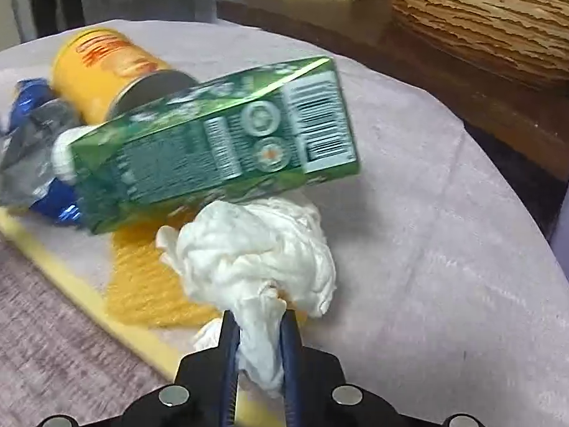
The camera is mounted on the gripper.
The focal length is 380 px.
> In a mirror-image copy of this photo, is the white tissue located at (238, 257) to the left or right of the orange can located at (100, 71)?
left
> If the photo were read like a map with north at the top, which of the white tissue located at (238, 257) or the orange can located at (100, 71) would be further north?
the orange can
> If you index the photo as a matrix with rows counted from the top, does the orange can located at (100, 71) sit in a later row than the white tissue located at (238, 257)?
no
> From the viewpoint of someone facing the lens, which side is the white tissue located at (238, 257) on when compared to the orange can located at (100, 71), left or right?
left
